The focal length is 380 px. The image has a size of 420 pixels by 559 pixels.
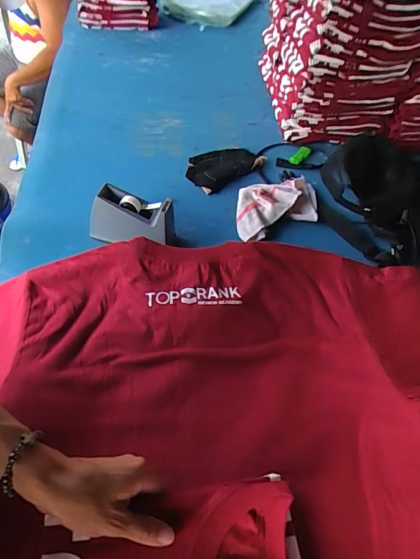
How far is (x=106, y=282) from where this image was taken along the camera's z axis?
1.736 ft

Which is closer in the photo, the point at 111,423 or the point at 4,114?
the point at 111,423

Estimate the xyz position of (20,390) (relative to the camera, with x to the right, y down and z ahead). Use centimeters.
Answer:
(-21.6, 12.6, 43.3)

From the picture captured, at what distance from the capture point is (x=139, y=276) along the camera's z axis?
0.530m

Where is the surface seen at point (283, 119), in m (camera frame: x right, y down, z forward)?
(0.166, -0.363, 0.862)

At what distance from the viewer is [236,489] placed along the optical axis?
14.63 inches

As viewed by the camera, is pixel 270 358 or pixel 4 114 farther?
pixel 4 114

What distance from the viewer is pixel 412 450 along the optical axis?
0.422m

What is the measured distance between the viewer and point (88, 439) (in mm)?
413

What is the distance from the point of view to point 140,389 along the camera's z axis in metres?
0.461

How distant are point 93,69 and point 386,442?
117.9 cm

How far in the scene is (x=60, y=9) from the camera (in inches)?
55.64

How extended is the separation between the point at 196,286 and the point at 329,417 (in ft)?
0.774

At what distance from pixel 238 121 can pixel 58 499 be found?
87.7cm

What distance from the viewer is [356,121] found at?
87.2 centimetres

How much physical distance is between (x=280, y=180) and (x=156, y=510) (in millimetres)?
637

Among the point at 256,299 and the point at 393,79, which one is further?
the point at 393,79

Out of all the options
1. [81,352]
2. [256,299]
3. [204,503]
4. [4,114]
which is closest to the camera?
[204,503]

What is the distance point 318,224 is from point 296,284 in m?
0.219

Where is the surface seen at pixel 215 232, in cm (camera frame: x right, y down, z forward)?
(1.1, -8.7, 70.1)

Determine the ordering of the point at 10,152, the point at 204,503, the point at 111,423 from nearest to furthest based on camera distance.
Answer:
the point at 204,503 < the point at 111,423 < the point at 10,152

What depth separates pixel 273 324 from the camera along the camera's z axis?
52.0 centimetres

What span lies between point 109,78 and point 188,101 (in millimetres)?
277
